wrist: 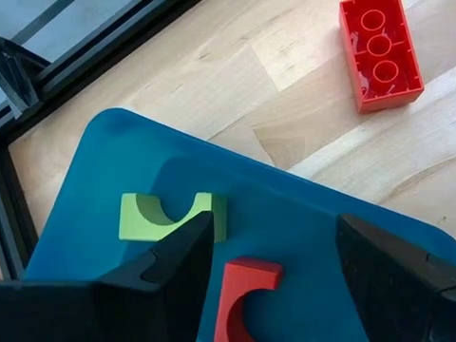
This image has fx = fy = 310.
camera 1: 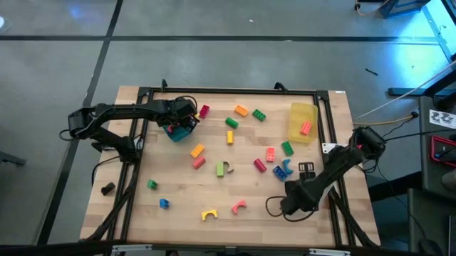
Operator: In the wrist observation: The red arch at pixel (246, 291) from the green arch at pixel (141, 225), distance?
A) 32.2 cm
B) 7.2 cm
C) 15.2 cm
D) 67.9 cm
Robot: B)
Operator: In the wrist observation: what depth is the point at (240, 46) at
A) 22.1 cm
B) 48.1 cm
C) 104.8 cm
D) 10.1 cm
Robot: A)
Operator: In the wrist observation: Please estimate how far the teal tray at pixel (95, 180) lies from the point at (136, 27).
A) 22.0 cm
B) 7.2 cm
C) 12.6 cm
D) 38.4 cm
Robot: C)
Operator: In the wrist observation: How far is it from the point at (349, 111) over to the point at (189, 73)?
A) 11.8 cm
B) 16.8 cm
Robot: A)
